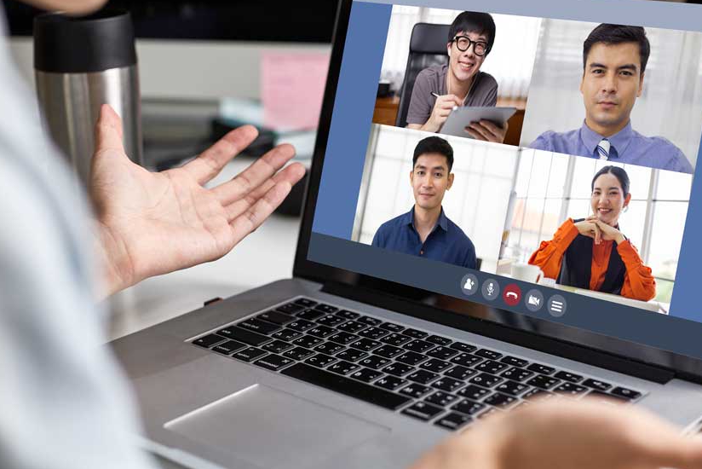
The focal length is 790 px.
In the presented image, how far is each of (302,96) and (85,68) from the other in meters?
0.42

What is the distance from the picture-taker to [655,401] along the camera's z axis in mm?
554

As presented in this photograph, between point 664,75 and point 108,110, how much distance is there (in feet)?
1.69

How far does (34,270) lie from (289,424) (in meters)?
0.32

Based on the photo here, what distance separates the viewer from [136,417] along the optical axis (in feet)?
1.72

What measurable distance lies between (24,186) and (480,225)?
1.62 feet

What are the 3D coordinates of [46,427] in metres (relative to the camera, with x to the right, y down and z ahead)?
(-0.09, 0.06, 0.23)

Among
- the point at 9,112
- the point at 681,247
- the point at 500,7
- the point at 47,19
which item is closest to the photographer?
the point at 9,112

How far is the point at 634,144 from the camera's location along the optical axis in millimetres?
609

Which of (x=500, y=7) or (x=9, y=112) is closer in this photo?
(x=9, y=112)

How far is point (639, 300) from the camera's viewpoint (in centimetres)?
60

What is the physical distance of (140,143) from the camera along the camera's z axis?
3.24 ft

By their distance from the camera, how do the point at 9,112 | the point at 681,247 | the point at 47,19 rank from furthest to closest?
the point at 47,19 > the point at 681,247 > the point at 9,112

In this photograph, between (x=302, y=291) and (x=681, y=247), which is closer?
(x=681, y=247)

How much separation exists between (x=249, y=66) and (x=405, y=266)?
0.95 metres

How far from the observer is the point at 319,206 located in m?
0.76

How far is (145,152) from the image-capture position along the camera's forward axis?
1.30m

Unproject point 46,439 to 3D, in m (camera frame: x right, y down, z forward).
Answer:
(-0.09, 0.06, 0.23)

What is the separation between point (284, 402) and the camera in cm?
55

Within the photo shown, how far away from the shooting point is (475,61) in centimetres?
69

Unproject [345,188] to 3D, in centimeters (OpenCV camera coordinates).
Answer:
(-1, -4, 75)

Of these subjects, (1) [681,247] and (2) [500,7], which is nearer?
(1) [681,247]

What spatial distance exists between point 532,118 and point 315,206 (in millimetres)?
227
